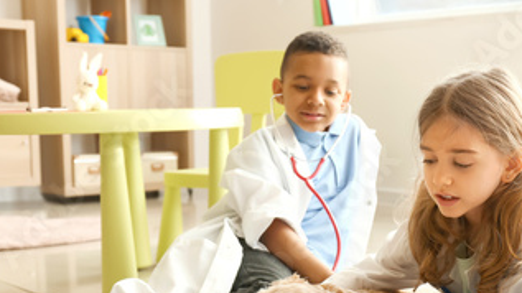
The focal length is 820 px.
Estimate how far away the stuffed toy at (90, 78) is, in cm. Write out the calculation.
Edge pixels: (86, 52), (89, 111)
True size ≈ 15.2 cm
Size in the image = √((89 − 86)² + (111 − 52)²) = 59 px
Depth = focal length × true size / size in the image = 820 × 15.2 / 59 = 211.3 cm
